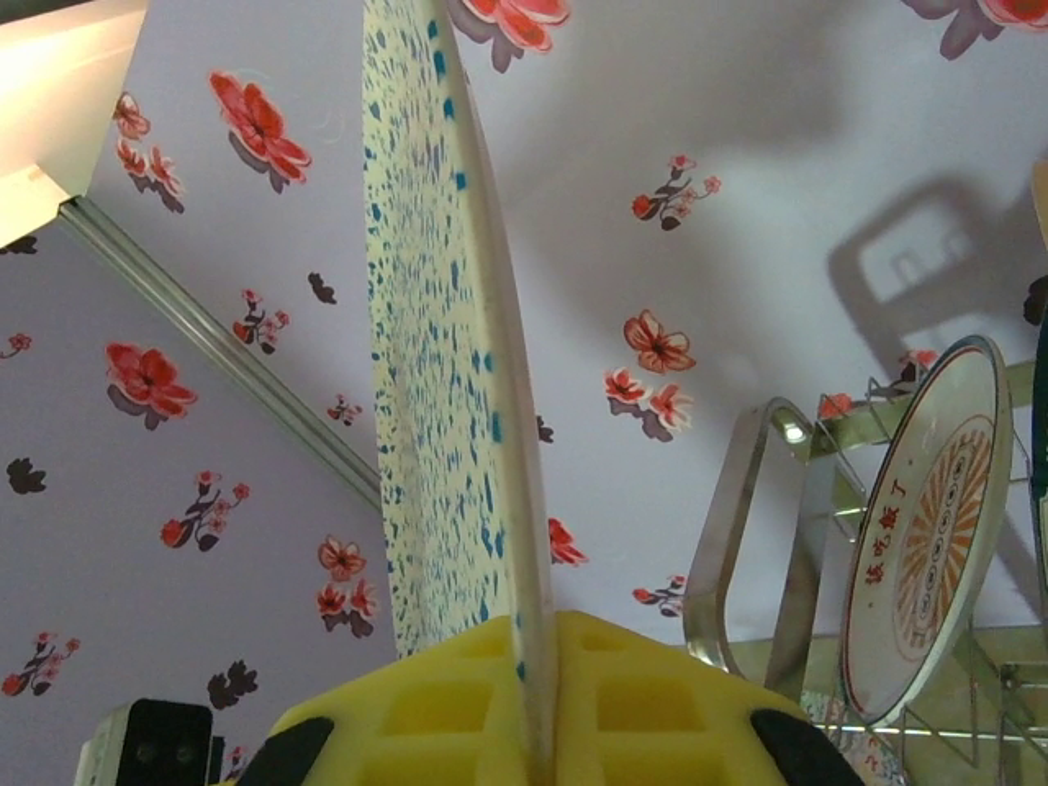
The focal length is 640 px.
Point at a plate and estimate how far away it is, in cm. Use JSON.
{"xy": [934, 516], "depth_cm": 29.8}
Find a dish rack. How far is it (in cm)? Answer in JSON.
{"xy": [1002, 688], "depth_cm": 50.8}
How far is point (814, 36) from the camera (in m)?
0.375
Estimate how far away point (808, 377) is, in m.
0.526
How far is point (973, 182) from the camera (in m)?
0.388
